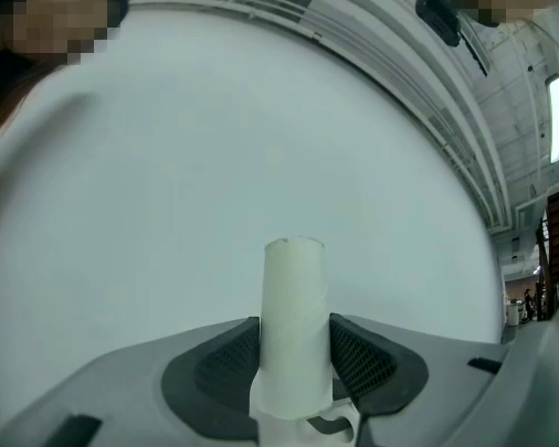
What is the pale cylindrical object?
It looks like a plain white roll or tube.
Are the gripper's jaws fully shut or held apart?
Held apart
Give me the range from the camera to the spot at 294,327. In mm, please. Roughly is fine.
92 mm
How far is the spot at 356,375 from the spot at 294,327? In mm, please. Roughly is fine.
47 mm
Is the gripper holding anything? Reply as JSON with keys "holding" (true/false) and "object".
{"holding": true, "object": "white cylinder"}
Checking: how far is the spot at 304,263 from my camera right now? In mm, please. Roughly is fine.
106 mm
